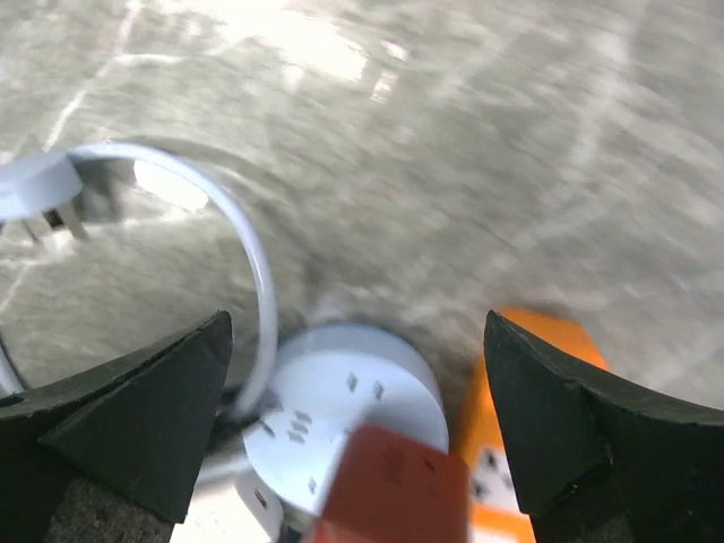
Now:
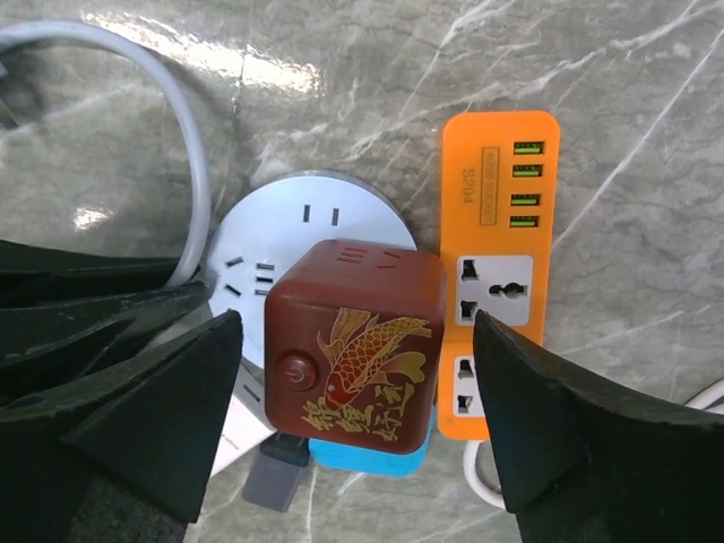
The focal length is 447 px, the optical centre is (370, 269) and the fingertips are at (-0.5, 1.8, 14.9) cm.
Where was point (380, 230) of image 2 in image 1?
[419, 412]
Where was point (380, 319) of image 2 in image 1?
out of view
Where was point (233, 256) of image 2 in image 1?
[277, 402]
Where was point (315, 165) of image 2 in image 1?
[369, 321]
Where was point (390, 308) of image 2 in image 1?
out of view
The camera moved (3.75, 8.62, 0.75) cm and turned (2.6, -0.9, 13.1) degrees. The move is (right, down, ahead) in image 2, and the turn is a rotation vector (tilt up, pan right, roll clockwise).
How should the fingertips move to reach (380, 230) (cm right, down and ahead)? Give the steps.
Same point in image 1: (419, 412)
Lens distortion: small
Without the rotation = (419, 412) rotated by (-2.6, 0.9, -13.1) degrees = (461, 419)
Parallax in y = 419 - 230 = 189 px
Pixels from centre = 419 - 269 = 150 px
Depth = (focal length * move down - pixels from centre * move ahead) / parallax = (447 * 8.62 - 150 * 0.75) / 189 = (3853.14 - 112.5) / 189 = 3740.64 / 189 = 19.8 cm
Right of the camera = (x - centre x) * depth / focal length = (380 - 370) * 19.8 / 447 = 0.4 cm
Down from the camera = (y - centre y) * depth / focal length = (230 - 269) * 19.8 / 447 = -1.7 cm
Offset = (right, down, depth) - fingertips = (0.4, -1.7, 19.8) - (-0.5, 1.8, 14.9) = (0.9, -3.5, 4.9) cm
Would closing now pinch that exact spot? no
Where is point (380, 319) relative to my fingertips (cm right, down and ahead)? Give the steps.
Same point in image 1: out of view, so can't triangulate
Depth ≈ 13.2 cm
Right of the camera = (x - centre x) * depth / focal length = (380 - 370) * 13.2 / 447 = 0.3 cm
Down from the camera = (y - centre y) * depth / focal length = (319 - 269) * 13.2 / 447 = 1.5 cm
Offset = (right, down, depth) - fingertips = (0.3, 1.5, 13.2) - (-0.5, 1.8, 14.9) = (0.8, -0.3, -1.7) cm
Would closing now pinch that exact spot? maybe
